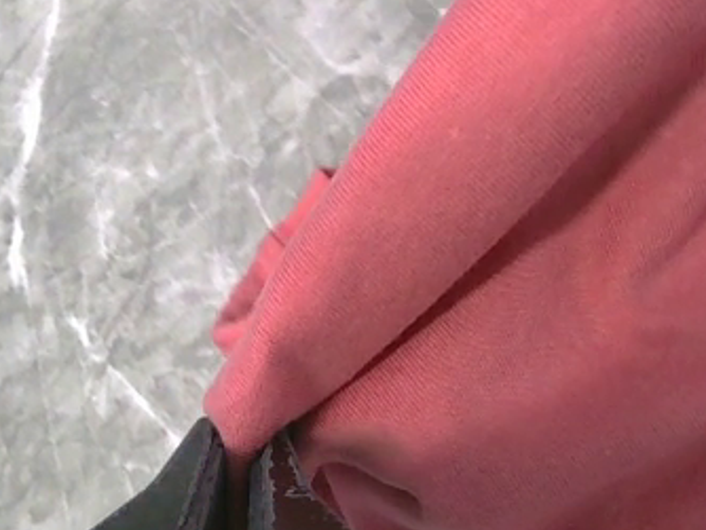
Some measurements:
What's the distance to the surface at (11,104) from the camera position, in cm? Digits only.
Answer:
25.3
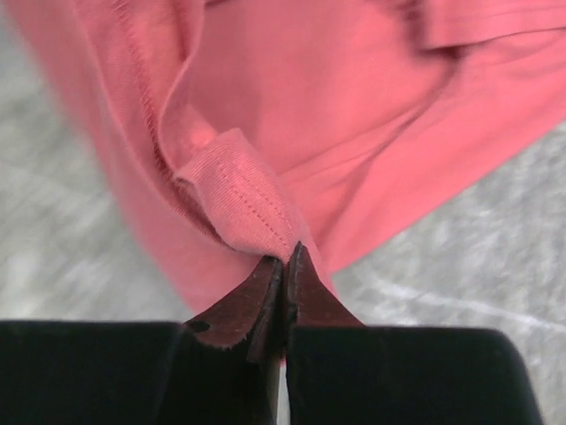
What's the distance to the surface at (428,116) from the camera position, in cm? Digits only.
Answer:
26.4
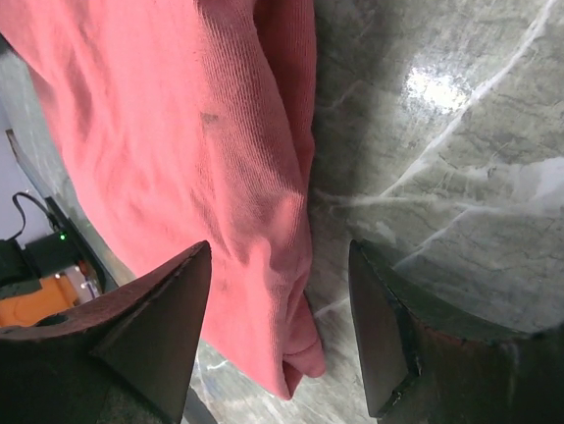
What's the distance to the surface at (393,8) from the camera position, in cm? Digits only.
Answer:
9.9
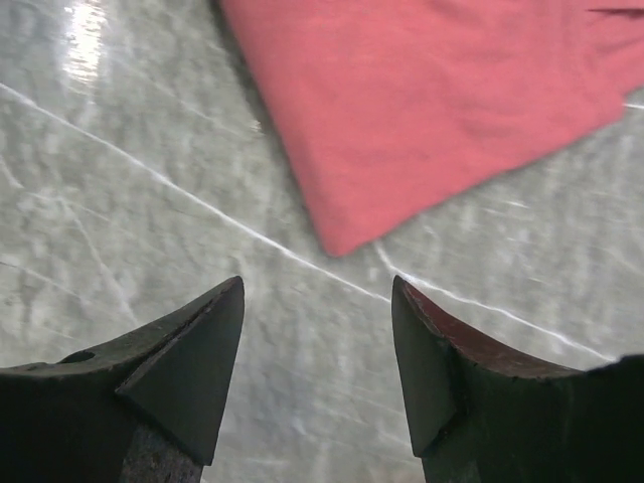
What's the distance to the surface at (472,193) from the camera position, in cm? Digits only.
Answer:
26.3
